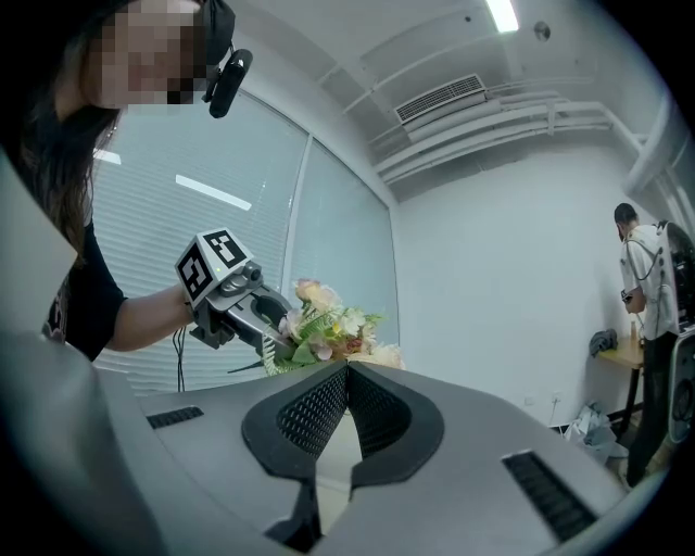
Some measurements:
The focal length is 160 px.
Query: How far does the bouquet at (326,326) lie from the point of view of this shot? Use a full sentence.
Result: The bouquet at (326,326) sits 17.6 centimetres from the camera.
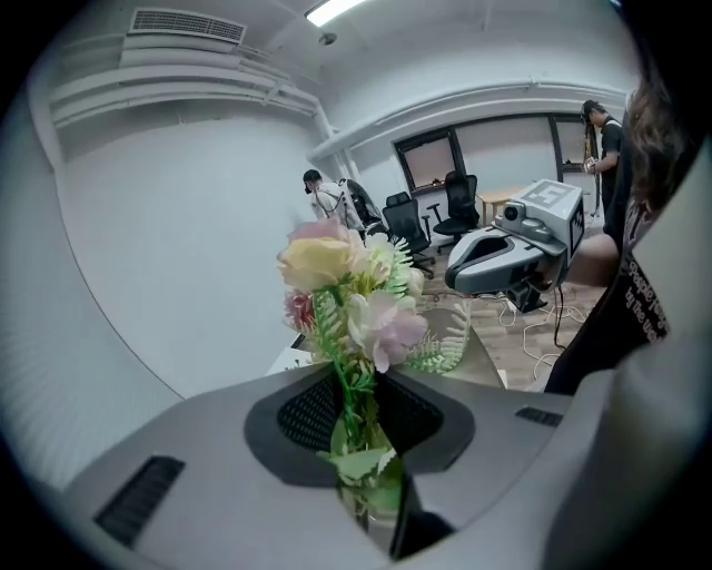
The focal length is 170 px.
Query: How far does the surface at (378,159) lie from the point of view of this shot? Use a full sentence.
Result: The surface at (378,159) sits 233.3 centimetres from the camera.
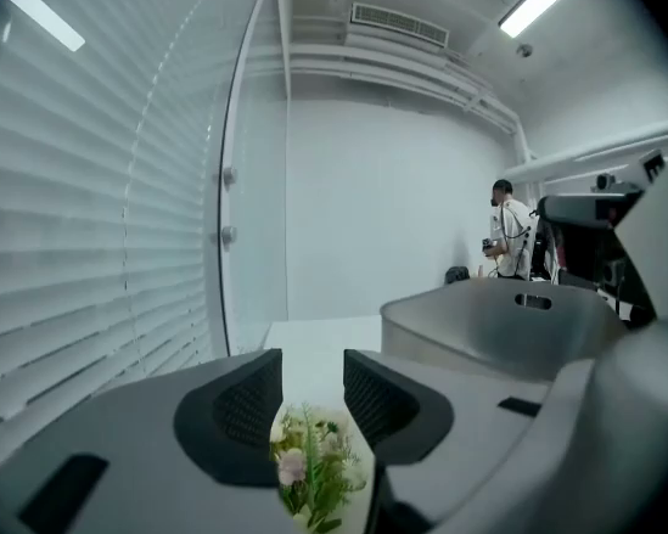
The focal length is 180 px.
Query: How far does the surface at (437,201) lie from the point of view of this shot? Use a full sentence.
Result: The surface at (437,201) sits 179.9 centimetres from the camera.
